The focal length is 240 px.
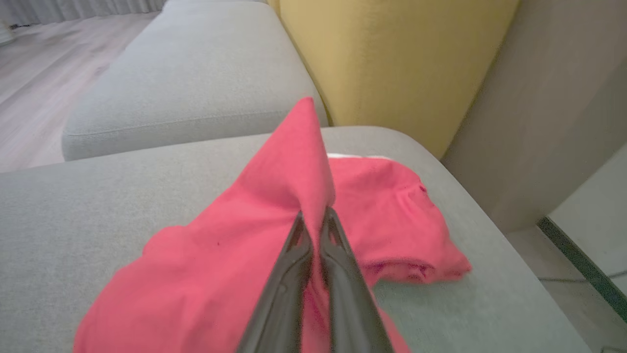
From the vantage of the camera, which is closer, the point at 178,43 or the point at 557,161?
the point at 557,161

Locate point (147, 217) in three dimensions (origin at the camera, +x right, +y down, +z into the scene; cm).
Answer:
(-17.1, 2.2, 24.6)

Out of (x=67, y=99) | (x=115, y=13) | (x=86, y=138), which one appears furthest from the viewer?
(x=115, y=13)

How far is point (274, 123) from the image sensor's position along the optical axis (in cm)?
50.1

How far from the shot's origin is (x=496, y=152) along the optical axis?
0.530 metres

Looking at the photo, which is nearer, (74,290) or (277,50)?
(74,290)

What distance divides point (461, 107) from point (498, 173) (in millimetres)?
173

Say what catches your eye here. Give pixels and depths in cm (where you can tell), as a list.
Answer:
- wall panel (539,122): 43.7 cm
- garment (294,166)

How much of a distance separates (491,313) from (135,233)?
1.099 ft

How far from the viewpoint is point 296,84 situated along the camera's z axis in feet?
1.799

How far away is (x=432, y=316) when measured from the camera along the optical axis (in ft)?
0.645

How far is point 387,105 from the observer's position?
485mm

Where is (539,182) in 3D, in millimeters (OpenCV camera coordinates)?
(506, -30, 526)

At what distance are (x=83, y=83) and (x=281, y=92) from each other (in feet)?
5.255

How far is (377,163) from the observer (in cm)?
26.5

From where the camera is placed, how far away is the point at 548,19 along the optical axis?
1.197ft

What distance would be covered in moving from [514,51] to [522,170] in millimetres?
236

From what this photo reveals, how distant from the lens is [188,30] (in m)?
0.760
